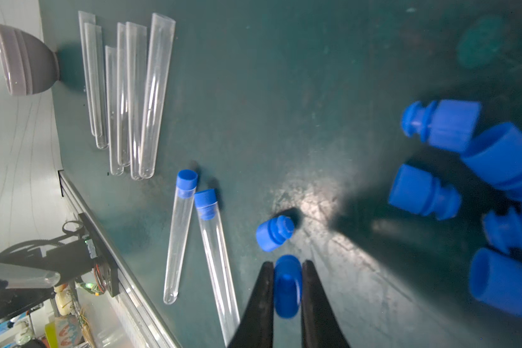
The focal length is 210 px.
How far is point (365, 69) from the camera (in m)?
0.096
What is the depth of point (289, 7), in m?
0.114
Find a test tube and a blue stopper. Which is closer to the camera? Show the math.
Test tube: pixel (187, 176), depth ≈ 17.8 cm
Blue stopper: pixel (288, 270), depth ≈ 8.3 cm
Comparison: 8.3 < 17.8
Answer: blue stopper
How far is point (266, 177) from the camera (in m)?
0.140
